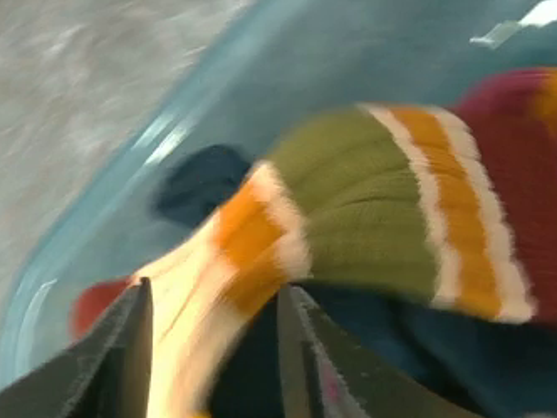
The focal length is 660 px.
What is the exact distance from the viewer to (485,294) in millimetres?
171

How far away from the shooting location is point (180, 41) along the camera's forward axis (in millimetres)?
342

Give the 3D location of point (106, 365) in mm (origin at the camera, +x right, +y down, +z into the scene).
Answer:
(-27, 25, 102)

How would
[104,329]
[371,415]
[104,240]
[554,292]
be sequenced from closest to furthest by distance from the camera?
1. [371,415]
2. [104,329]
3. [554,292]
4. [104,240]

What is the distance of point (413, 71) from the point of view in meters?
0.278

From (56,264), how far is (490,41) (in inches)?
7.75

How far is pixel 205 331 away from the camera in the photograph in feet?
0.534

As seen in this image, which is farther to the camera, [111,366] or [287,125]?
[287,125]

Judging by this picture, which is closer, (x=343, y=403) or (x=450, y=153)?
(x=343, y=403)

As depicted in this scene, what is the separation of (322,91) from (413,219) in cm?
13.5

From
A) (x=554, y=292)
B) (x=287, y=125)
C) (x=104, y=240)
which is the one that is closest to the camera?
(x=554, y=292)

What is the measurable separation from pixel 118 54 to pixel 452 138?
0.228 metres

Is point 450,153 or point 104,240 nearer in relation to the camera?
point 450,153

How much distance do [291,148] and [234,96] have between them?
5.20 inches

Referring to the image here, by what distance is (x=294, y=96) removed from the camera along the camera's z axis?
305 mm

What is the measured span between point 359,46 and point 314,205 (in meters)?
0.135

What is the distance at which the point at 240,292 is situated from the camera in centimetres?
16.5

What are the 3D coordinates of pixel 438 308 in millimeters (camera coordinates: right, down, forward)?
(41, 25, 173)

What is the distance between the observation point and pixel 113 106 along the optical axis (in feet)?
1.190

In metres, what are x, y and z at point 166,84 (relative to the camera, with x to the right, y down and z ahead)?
(-0.059, -0.066, 0.344)

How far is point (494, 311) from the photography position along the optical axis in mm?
169

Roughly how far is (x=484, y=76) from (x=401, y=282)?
12.7 cm

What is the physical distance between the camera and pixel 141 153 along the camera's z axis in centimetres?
24.8
